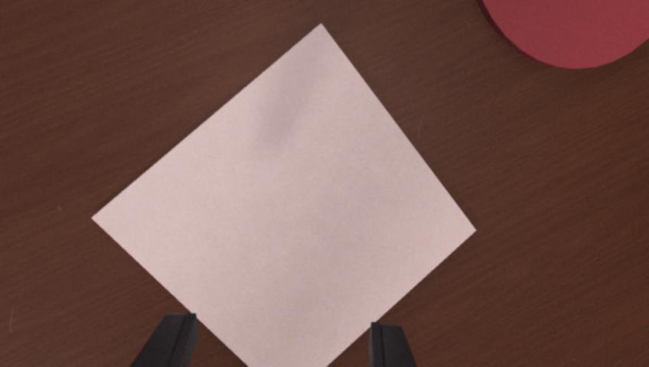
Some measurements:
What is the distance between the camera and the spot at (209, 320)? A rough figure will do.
178 mm from the camera.
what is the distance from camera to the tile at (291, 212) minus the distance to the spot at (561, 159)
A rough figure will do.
Roughly -27 mm.
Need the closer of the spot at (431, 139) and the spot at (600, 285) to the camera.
The nearer one is the spot at (431, 139).
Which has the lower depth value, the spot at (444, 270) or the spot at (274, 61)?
I'd say the spot at (274, 61).
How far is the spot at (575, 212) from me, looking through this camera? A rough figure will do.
212 mm, roughly.
